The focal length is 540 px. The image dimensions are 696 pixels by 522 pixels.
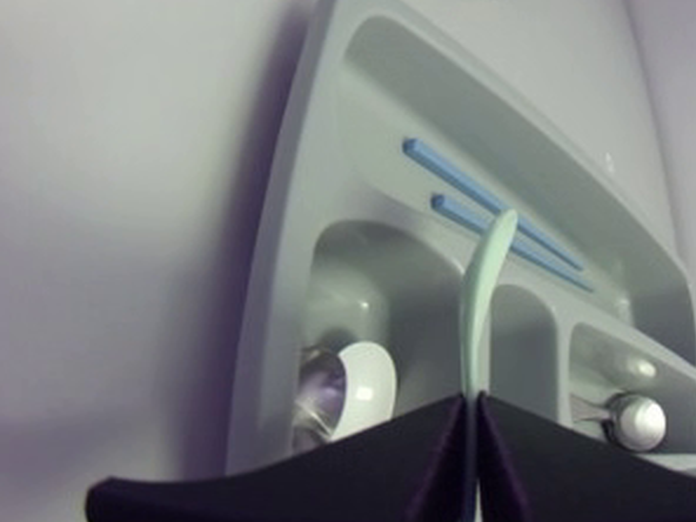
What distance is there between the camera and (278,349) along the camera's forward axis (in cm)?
12.0

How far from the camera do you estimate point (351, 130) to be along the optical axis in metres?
0.200

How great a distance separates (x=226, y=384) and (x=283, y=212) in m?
0.051

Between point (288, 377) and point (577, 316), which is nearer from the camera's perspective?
point (288, 377)

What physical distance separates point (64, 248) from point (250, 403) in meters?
0.060

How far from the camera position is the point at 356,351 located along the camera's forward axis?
157mm

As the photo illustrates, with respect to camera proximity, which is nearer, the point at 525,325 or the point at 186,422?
the point at 186,422

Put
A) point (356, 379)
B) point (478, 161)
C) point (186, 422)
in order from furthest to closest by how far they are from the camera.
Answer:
1. point (478, 161)
2. point (356, 379)
3. point (186, 422)

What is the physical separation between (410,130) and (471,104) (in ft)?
0.093

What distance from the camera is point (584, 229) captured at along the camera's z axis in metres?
0.300

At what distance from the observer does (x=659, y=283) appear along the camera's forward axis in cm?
35.9

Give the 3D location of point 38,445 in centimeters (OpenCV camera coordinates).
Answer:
(-7.4, 4.1, 10.4)

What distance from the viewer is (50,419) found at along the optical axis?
108 mm

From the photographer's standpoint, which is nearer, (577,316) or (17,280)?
(17,280)

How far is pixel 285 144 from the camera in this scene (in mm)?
141

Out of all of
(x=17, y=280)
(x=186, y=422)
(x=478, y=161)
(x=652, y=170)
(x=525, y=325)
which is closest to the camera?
(x=17, y=280)

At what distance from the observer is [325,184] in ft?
0.458

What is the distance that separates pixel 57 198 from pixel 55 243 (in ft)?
0.036

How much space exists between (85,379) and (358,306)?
0.304ft

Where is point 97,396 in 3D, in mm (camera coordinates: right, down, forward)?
(-63, 31, 118)

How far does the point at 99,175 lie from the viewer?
0.425 ft

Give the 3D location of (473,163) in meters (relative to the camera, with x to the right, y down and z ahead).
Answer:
(0.059, -0.047, 0.248)

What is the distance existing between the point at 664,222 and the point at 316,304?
0.580 m
